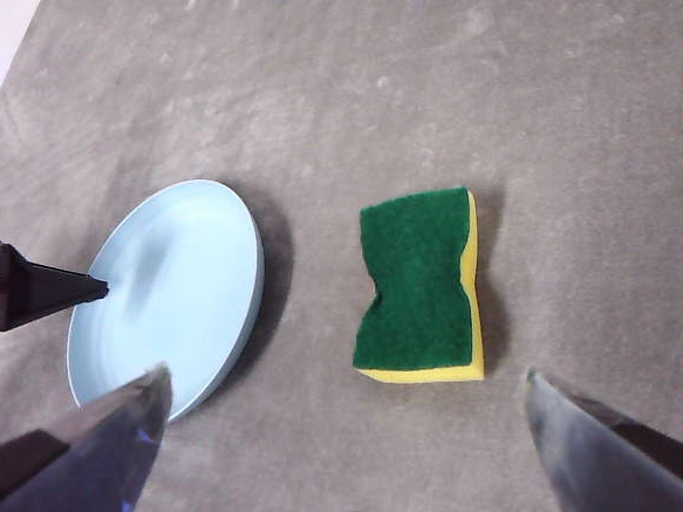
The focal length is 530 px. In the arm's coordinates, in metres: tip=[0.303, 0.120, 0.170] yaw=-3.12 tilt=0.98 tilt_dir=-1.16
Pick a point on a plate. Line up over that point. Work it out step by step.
Plate: at (182, 263)
Spot straight below the gripper: (505, 473)
Offset right in the image ≈ -0.230 m
Offset up in the image ≈ 0.171 m
Image right, in the arm's axes = (cos(yaw), sin(yaw)) = (cos(-3.12), sin(-3.12)) = (-1.000, -0.022)
Image up, in the arm's axes = (-sin(yaw), cos(yaw)) = (0.022, -1.000)
Move = offset right × image right + offset up × image up = -0.230 × (-1.000, -0.022) + 0.171 × (0.022, -1.000) = (0.234, -0.166) m
Goal = tip + move = (0.303, 0.120) + (0.234, -0.166) = (0.537, -0.046) m
Distance to move = √(0.234² + (-0.166)²) = 0.287 m
Lined up already (within 0.02 m)? 0.287 ≥ 0.02, so no
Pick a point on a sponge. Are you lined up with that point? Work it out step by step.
Sponge: at (418, 333)
Spot straight below the gripper: (505, 473)
Offset right in the image ≈ -0.025 m
Offset up in the image ≈ 0.063 m
Image right, in the arm's axes = (cos(yaw), sin(yaw)) = (cos(-3.12), sin(-3.12)) = (-1.000, -0.022)
Image up, in the arm's axes = (-sin(yaw), cos(yaw)) = (0.022, -1.000)
Move = offset right × image right + offset up × image up = -0.025 × (-1.000, -0.022) + 0.063 × (0.022, -1.000) = (0.026, -0.062) m
Goal = tip + move = (0.303, 0.120) + (0.026, -0.062) = (0.329, 0.058) m
Distance to move = √(0.026² + (-0.062)²) = 0.067 m
Lined up (within 0.02 m)? 0.067 ≥ 0.02, so no
